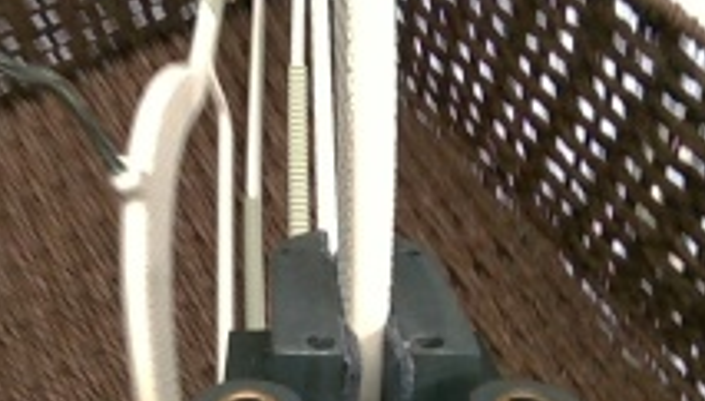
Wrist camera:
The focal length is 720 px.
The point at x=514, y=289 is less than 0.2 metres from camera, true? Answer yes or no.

No.

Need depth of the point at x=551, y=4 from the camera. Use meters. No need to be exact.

Looks like 0.24 metres.

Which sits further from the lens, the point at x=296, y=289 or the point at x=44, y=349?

The point at x=44, y=349, I'd say.

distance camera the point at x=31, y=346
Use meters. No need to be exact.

Somewhere near 0.26 metres.

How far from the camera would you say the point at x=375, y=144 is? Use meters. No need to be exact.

Maybe 0.09 metres.

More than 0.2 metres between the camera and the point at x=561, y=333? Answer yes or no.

Yes.

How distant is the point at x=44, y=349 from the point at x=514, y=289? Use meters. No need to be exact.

About 0.18 metres, straight-line.

